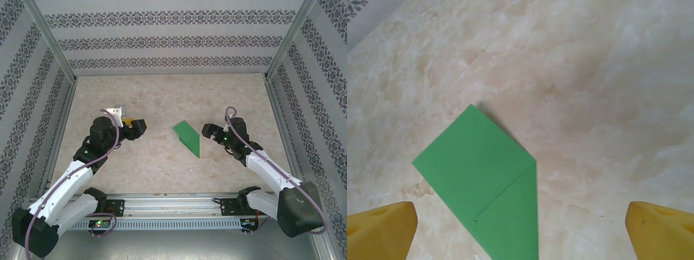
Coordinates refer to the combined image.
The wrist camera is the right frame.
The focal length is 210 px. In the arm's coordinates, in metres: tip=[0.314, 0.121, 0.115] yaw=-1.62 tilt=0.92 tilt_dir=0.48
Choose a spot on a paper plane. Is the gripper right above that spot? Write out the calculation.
Paper plane: pixel (489, 187)
Spot straight below the gripper: (590, 205)
Gap right in the picture ≈ -0.093 m
Gap up in the picture ≈ 0.017 m
Picture right, in the arm's axes = (cos(yaw), sin(yaw)) = (cos(-1.62), sin(-1.62)) = (-0.049, -0.999)
Picture up, in the arm's axes = (-sin(yaw), cos(yaw)) = (0.999, -0.049)
Move = gap right · picture right + gap up · picture up = -0.093 · (-0.049, -0.999) + 0.017 · (0.999, -0.049) = (0.022, 0.092) m
Goal = tip + move = (0.314, 0.121) + (0.022, 0.092) = (0.336, 0.213) m
Length of the move = √(0.022² + 0.092²) = 0.095 m
Lined up (within 0.02 m)? 0.095 ≥ 0.02, so no
